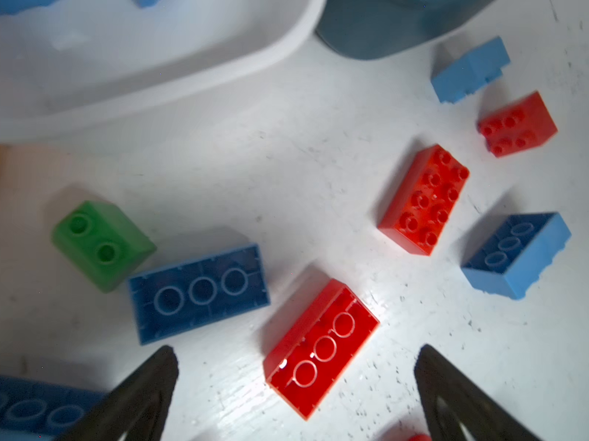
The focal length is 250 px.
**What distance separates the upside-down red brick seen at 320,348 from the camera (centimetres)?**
Looks like 14.1 centimetres.

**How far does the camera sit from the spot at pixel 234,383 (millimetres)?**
That's 150 millimetres.

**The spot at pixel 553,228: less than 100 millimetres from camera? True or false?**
false

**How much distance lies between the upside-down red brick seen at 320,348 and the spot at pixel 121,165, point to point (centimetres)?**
14.8 centimetres

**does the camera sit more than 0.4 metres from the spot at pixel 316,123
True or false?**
false

